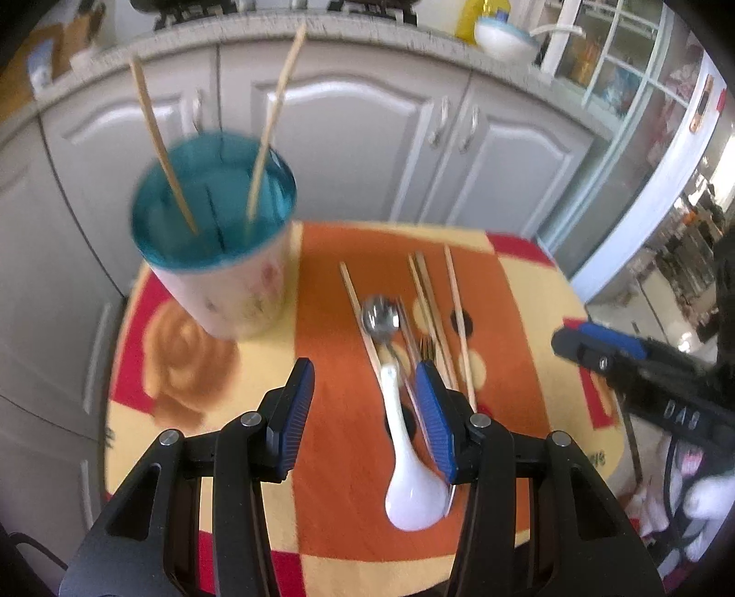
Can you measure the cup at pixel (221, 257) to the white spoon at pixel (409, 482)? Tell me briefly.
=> The distance is about 20.1 centimeters.
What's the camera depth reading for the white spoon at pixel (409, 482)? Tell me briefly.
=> 18.1 centimeters.
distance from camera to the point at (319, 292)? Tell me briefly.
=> About 27.8 centimeters from the camera.
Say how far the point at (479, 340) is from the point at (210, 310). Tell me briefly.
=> Approximately 25.2 centimeters.
